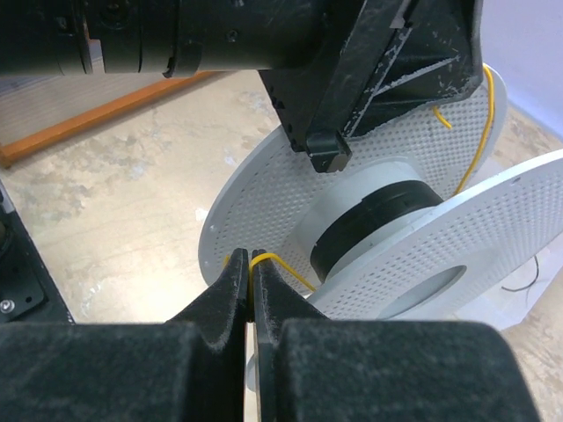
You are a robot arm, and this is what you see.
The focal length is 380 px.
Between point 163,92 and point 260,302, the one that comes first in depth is point 260,302.
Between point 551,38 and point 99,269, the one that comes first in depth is point 99,269.
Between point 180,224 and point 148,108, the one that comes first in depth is point 180,224.
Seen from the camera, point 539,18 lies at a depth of 59.2 cm.
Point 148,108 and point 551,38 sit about 60.3 cm from each other.
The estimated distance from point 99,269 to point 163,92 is 27.1 cm.
